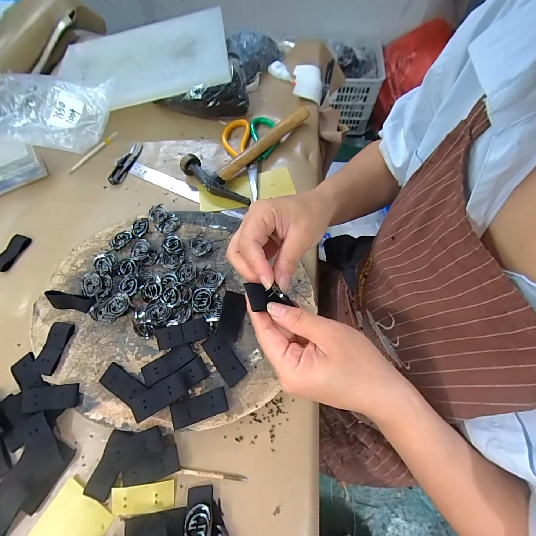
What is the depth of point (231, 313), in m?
0.34
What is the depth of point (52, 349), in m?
0.32
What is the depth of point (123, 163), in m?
0.48
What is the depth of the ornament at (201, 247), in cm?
38.6
